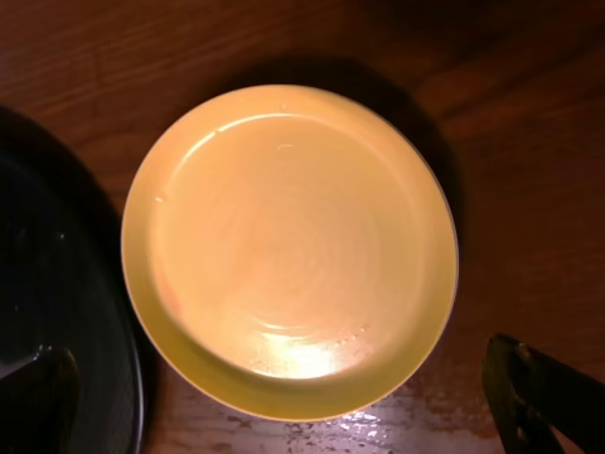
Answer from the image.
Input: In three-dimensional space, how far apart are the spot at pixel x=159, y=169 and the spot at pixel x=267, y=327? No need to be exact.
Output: approx 4 inches
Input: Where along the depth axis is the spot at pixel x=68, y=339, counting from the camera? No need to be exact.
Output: 11 inches, roughly.
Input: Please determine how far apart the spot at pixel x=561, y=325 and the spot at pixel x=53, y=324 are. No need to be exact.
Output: roughly 13 inches
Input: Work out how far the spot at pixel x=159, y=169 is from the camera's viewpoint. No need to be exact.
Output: The camera is 9 inches from the spot at pixel x=159, y=169.
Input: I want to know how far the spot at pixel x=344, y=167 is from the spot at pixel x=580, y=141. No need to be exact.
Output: Approximately 4 inches.
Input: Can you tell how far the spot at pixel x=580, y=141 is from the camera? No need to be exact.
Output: The depth is 8 inches.
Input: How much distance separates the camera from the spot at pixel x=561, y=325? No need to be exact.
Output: Estimated at 9 inches.
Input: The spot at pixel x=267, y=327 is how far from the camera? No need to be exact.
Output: Approximately 10 inches.
